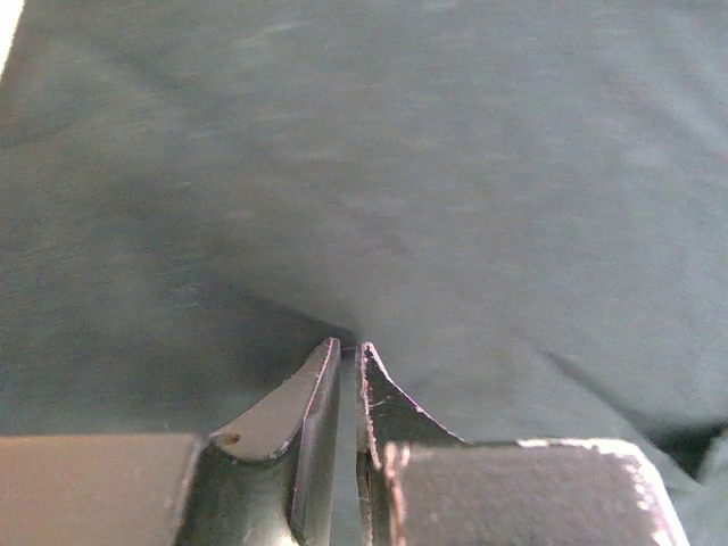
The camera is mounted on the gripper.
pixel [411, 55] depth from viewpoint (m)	0.129
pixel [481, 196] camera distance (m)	0.155
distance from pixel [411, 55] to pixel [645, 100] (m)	0.101
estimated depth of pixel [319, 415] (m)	0.088
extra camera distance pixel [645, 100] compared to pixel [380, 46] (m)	0.042
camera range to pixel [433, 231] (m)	0.153
